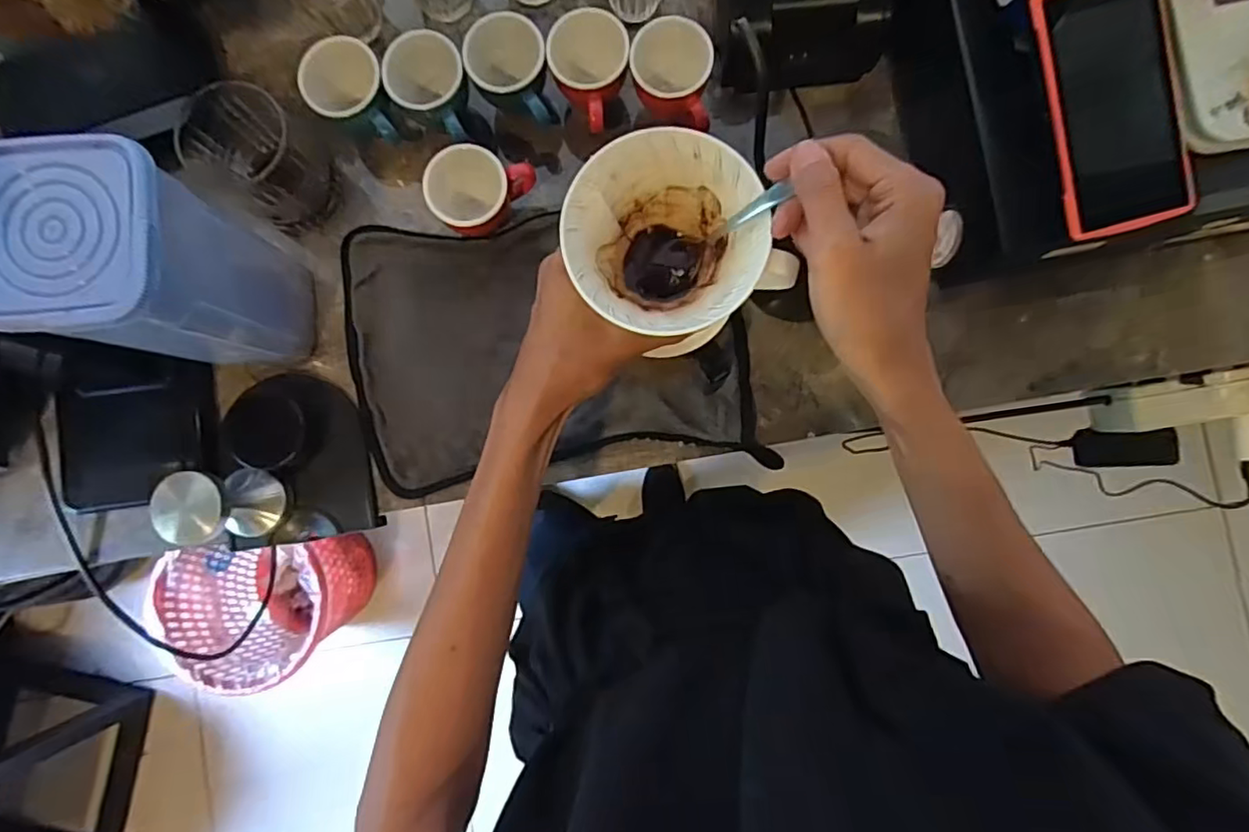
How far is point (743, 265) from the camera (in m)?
0.324
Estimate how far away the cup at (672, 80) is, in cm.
47.5
